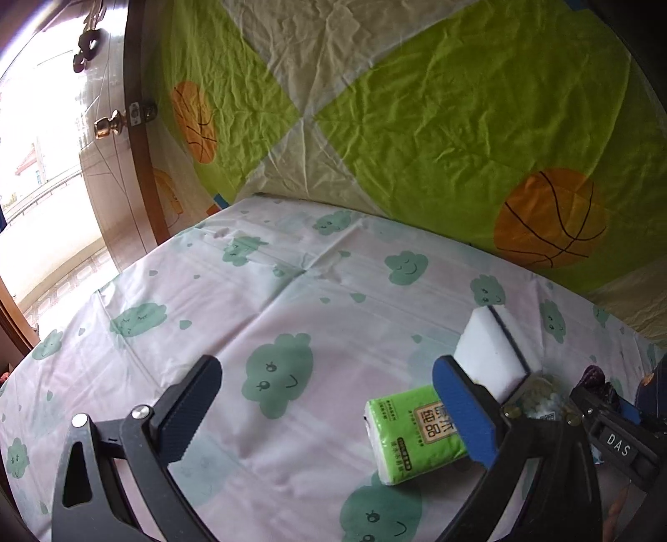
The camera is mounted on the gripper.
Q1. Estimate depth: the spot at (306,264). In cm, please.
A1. 25.9 cm.

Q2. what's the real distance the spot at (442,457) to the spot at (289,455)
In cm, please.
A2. 8.4 cm.

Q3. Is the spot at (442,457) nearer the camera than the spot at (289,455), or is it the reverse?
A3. The spot at (442,457).

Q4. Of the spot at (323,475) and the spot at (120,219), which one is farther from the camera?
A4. The spot at (120,219).

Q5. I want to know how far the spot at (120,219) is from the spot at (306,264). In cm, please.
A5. 74.1 cm.

